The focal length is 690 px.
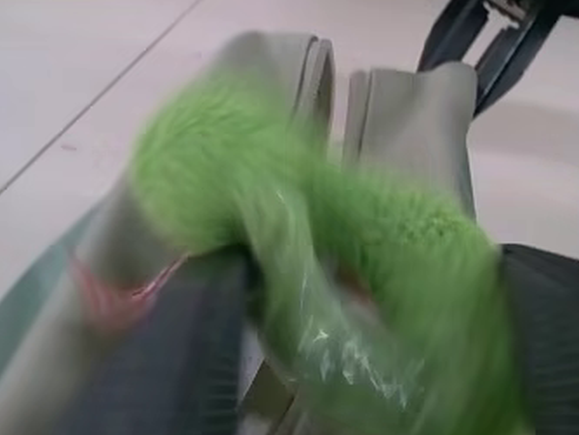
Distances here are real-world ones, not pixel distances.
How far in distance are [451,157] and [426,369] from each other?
65 mm

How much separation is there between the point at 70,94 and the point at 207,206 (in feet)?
1.285

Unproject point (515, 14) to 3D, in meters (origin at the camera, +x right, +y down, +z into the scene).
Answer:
(0.088, -0.079, 0.264)

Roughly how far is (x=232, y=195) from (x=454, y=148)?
0.070 m

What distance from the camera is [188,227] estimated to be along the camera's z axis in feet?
0.338

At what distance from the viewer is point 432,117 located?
0.530 feet

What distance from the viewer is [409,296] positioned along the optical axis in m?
0.101

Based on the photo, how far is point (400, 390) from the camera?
0.318 feet

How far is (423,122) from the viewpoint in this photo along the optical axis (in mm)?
161

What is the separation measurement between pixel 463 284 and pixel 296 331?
2.5 cm

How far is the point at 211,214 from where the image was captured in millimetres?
102

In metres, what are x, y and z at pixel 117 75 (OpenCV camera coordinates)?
(-0.120, -0.100, 0.486)

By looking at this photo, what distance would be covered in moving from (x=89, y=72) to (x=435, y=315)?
0.435m

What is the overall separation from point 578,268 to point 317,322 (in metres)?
0.036

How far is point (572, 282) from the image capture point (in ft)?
0.270

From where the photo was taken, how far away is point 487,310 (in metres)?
0.098

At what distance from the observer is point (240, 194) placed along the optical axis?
0.333ft

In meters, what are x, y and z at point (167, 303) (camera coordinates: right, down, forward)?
(-0.014, 0.010, 0.082)
